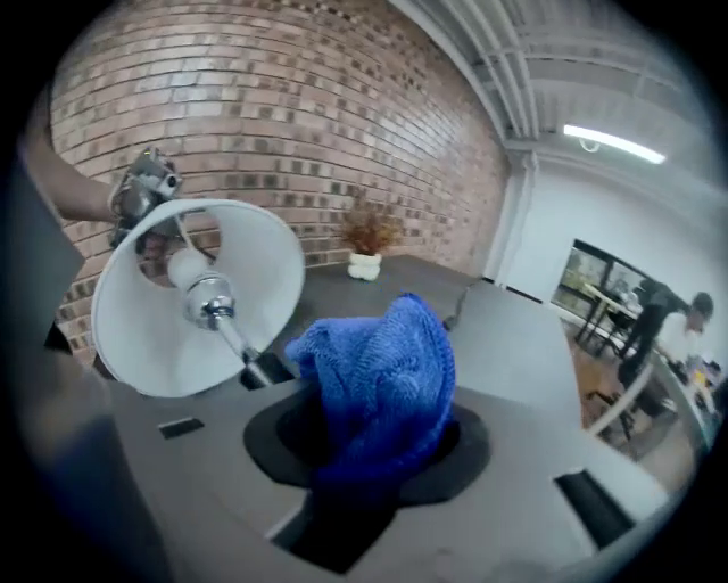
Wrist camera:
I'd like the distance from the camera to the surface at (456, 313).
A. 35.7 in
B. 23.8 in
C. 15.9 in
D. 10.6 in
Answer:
C
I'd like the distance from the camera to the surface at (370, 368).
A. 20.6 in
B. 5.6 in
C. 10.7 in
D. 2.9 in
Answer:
D
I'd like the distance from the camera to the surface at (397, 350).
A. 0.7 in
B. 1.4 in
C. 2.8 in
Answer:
C
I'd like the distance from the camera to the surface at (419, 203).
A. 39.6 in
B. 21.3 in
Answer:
A
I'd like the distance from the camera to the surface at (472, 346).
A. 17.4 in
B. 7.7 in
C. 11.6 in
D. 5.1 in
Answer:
C
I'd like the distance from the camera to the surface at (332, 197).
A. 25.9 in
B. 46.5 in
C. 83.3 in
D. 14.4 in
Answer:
A
